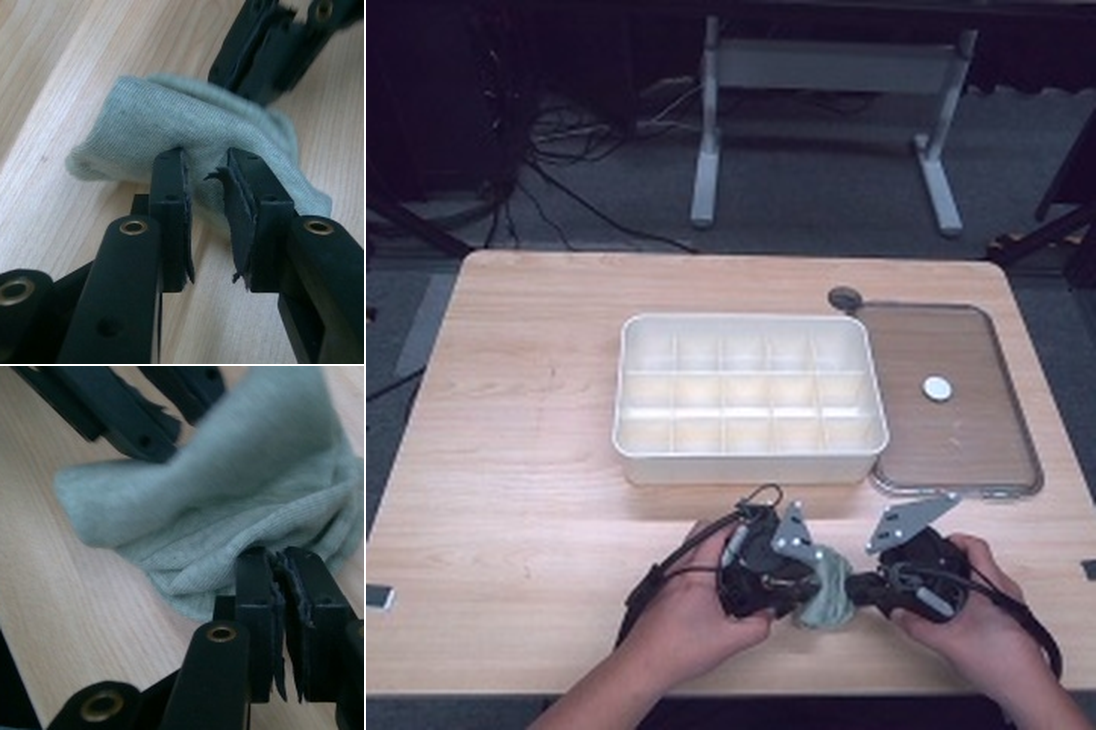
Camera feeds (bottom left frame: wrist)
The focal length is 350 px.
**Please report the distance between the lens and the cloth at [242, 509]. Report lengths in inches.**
Roughly 3.7 inches.

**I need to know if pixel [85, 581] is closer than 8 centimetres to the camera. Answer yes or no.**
No.

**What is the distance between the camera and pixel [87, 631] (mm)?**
Roughly 132 millimetres.

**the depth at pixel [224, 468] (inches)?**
Roughly 3.5 inches.

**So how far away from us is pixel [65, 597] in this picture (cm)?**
Roughly 13.8 centimetres.

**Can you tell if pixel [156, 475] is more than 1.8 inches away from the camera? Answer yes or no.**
Yes.

